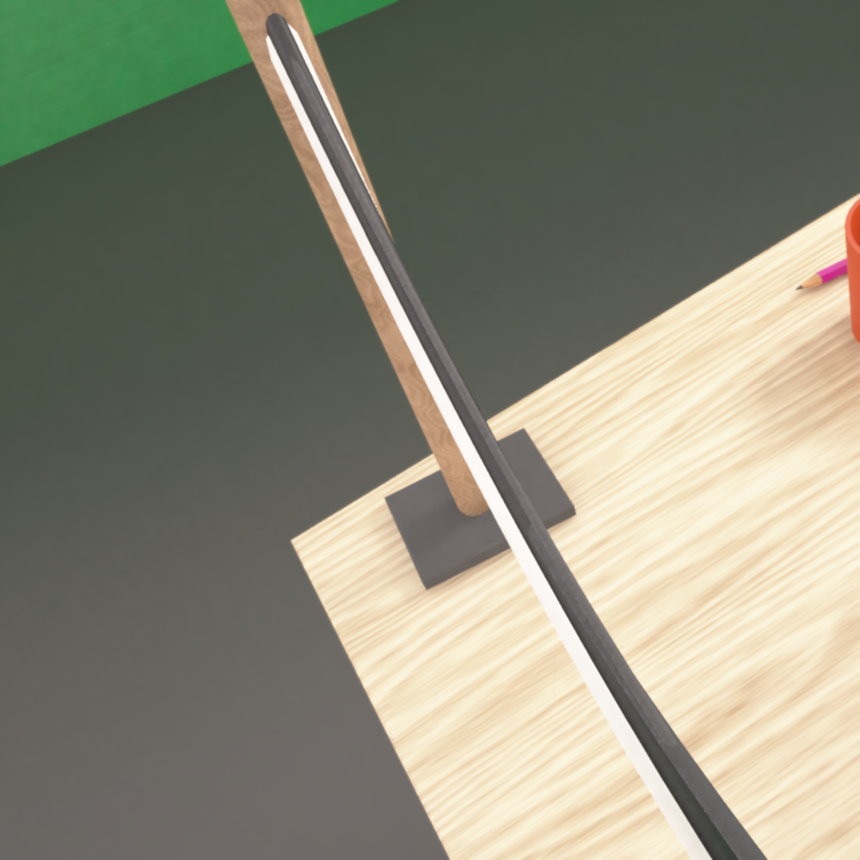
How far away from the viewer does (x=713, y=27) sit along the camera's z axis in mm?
2208

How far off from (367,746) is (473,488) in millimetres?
910

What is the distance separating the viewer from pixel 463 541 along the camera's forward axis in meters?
0.556

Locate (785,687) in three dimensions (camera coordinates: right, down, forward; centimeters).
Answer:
(19.3, 14.0, 46.5)

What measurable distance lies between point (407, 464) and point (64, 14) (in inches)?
74.53

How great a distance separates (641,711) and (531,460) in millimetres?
365

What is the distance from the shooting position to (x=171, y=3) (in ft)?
8.494

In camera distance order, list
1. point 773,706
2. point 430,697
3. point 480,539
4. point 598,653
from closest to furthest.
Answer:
point 598,653
point 773,706
point 430,697
point 480,539

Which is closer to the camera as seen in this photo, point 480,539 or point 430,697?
point 430,697

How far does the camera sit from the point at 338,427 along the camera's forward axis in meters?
1.730

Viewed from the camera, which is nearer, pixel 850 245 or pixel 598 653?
pixel 598 653

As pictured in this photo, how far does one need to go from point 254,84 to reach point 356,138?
0.563 meters

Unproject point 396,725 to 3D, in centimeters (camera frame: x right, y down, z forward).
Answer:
(-2.0, 17.6, 51.1)

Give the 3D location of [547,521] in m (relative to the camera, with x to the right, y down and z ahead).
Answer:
(0.076, 0.059, 0.553)

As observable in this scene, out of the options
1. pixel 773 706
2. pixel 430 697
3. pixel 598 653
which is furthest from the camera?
pixel 430 697

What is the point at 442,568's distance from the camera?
54.9 cm

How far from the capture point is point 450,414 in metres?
0.344

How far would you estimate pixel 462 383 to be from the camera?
11.32 inches

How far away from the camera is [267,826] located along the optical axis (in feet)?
4.232

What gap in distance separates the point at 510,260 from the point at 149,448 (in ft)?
2.904

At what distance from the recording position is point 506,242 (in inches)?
75.93

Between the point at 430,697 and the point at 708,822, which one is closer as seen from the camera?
the point at 708,822

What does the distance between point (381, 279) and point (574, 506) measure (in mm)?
262
